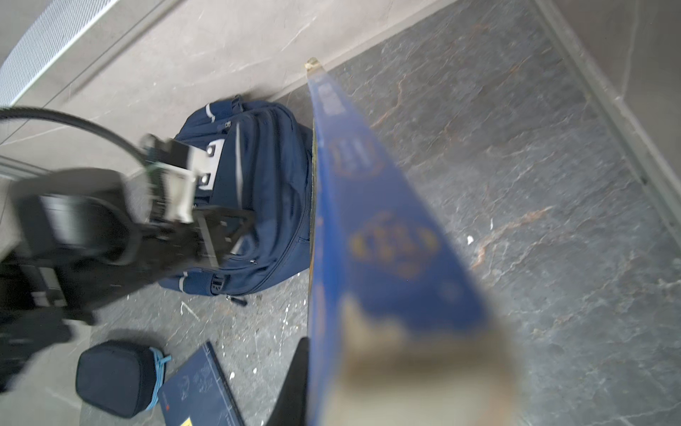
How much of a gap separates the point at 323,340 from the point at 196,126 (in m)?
0.586

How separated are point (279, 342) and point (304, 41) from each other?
527 mm

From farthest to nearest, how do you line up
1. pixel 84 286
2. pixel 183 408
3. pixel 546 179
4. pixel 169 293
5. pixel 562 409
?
pixel 169 293
pixel 183 408
pixel 546 179
pixel 562 409
pixel 84 286

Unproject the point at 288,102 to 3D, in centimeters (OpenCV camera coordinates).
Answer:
(-9.4, -23.2, 53.5)

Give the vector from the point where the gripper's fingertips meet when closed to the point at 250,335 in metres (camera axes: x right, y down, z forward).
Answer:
(-0.145, 0.155, 0.336)

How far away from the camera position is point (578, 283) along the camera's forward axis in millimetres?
283

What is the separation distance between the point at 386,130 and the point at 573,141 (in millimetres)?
253

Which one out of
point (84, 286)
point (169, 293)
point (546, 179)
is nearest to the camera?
point (84, 286)

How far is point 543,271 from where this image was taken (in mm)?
298

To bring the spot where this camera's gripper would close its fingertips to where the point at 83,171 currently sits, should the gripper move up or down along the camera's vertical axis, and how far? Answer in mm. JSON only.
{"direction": "up", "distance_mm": 84}

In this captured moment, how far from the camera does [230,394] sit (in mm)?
418

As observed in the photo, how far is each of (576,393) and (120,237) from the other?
479mm

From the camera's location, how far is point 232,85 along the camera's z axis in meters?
0.531

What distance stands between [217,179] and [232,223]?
0.523 ft

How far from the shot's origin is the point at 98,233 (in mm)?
180

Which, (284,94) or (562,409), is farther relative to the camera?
(284,94)

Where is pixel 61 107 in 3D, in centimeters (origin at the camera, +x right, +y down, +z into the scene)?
(-56.6, -20.9, 50.1)

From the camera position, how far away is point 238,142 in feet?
1.370

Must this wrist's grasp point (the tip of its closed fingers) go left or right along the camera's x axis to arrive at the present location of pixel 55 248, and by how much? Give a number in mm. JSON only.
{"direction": "left", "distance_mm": 199}

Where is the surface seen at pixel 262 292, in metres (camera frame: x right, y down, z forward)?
(-0.127, 0.138, 0.443)

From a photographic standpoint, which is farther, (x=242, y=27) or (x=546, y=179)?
(x=242, y=27)

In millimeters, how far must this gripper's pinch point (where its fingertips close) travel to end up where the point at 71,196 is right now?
211

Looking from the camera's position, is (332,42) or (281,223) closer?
(281,223)

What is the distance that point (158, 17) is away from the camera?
1.311 feet

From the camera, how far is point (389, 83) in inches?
17.48

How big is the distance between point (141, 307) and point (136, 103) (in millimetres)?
436

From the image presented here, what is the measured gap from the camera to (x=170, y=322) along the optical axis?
1.687ft
